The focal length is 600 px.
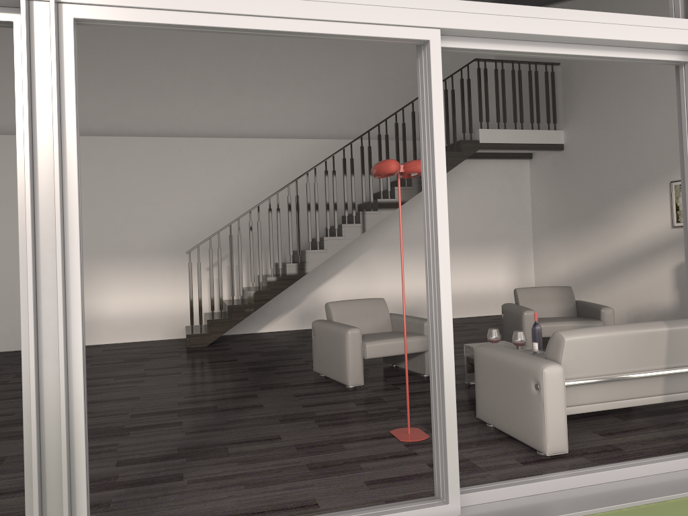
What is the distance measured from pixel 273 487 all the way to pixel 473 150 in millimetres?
6964

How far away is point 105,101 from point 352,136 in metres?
4.17

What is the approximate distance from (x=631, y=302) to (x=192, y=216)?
6.41m

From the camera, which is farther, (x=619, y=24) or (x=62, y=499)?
(x=619, y=24)

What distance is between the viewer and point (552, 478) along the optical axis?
2905 millimetres

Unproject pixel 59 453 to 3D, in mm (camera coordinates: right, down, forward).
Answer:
(-1068, 821, 2234)

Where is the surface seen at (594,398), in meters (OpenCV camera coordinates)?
(1.50, 0.98, 3.56)

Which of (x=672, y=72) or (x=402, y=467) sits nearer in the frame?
(x=402, y=467)

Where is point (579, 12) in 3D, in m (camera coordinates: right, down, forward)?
(1.15, -1.09, 2.91)

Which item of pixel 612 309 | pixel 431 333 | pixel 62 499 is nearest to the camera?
pixel 62 499

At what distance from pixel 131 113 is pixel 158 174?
158 centimetres

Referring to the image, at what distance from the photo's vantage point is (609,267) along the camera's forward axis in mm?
8633

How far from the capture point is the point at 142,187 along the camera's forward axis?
876 cm

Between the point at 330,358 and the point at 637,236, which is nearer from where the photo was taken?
the point at 330,358

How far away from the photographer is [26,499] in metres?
2.27

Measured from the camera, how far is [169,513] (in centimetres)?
285

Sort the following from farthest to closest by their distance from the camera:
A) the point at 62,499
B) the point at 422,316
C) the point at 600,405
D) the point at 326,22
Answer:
the point at 422,316 → the point at 600,405 → the point at 326,22 → the point at 62,499

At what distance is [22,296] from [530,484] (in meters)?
2.40

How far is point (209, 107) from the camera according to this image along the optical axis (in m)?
10.0

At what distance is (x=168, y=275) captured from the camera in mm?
8819

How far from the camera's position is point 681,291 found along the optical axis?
24.3 feet

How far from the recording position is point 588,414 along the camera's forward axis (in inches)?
165

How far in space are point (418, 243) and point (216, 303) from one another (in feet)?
11.2
